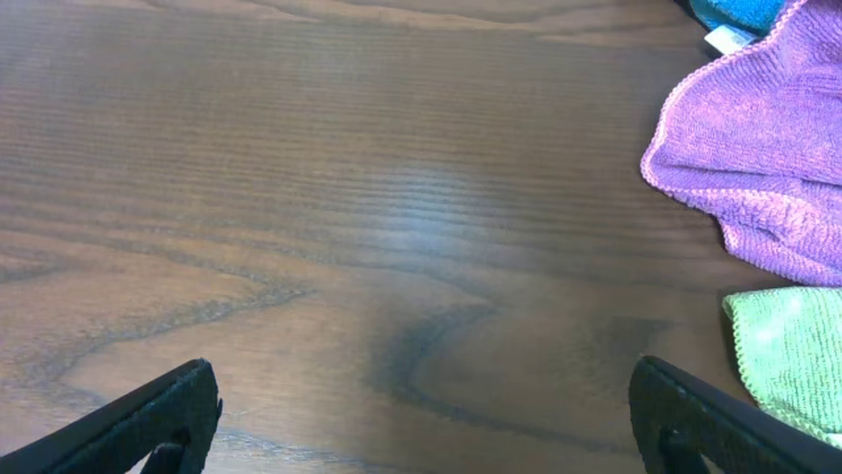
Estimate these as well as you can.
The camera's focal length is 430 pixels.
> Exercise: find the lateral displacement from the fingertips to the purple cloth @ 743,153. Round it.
15 centimetres right
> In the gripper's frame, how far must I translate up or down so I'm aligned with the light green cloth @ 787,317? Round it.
3 centimetres down
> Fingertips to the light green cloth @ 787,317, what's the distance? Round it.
~17 centimetres
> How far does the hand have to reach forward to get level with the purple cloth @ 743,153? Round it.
~13 centimetres
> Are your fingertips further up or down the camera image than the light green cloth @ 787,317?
down
